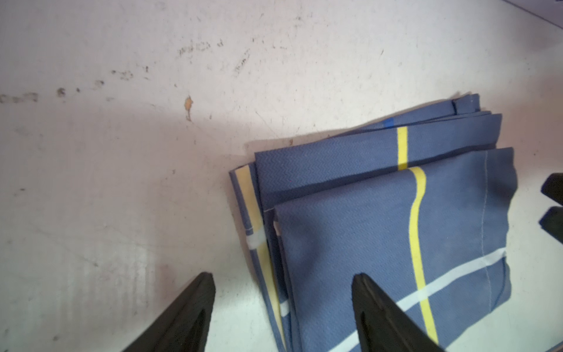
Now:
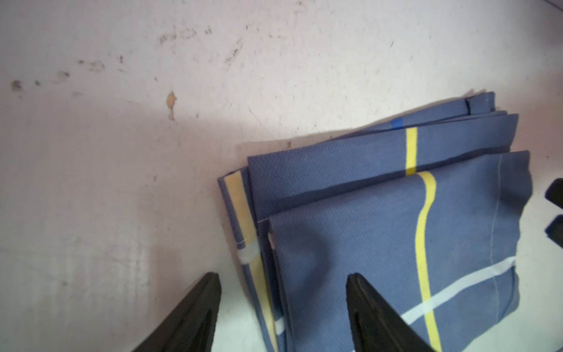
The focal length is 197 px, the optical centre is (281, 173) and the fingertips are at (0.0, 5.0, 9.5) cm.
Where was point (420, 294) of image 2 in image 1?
[415, 282]
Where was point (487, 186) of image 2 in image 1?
[475, 181]
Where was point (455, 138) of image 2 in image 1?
[443, 136]
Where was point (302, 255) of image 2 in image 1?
[304, 241]
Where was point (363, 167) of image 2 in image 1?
[358, 163]
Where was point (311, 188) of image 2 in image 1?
[311, 181]
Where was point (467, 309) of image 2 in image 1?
[461, 298]
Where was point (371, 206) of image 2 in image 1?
[366, 197]
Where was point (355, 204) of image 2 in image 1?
[351, 195]
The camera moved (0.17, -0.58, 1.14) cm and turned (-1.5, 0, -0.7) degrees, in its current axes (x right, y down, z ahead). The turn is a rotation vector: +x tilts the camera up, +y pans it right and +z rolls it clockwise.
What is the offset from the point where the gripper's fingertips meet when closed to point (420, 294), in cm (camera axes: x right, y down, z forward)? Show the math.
Same point in image 1: (415, 282)
Lens distortion: small
Corrected for the turn = (415, 282) rotated by (1.5, 0, 0.7) degrees = (412, 277)
Shift in y = 277 - 294 = -17 px
Pixels from centre = 277 - 173 = 104 px
Depth = (focal length * move down - pixels from centre * move ahead) / shift = (197 * (-0.58) - 104 * 1.14) / (-17) = (-114.26 - 118.56) / (-17) = -232.82 / (-17) = 13.7 cm
Right of the camera ~ 9.7 cm
Down from the camera ~ 7.9 cm
From the fingertips = (right, down, depth) - fingertips = (9.7, 7.9, 13.7) - (0.0, 5.0, 9.5) = (9.7, 2.9, 4.2) cm
Would the fingertips close on that exact spot? no
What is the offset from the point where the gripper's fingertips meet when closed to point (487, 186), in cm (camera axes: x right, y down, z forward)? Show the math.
Same point in image 1: (475, 181)
Lens distortion: small
Corrected for the turn = (475, 181) rotated by (1.5, 0, 0.7) degrees = (475, 178)
Shift in x = 475 - 487 = -12 px
Pixels from centre = 475 - 281 = 194 px
Depth = (focal length * move right - pixels from centre * move ahead) / shift = (197 * 0.17 - 194 * 1.14) / (-12) = (33.49 - 221.16) / (-12) = -187.67 / (-12) = 15.6 cm
Right of the camera = (x - centre x) * depth / focal length = (487 - 281) * 15.6 / 197 = 16.3 cm
Down from the camera = (y - centre y) * depth / focal length = (186 - 173) * 15.6 / 197 = 1.0 cm
From the fingertips = (right, down, depth) - fingertips = (16.3, 1.0, 15.6) - (0.0, 5.0, 9.5) = (16.3, -4.0, 6.1) cm
Would the fingertips close on that exact spot? no
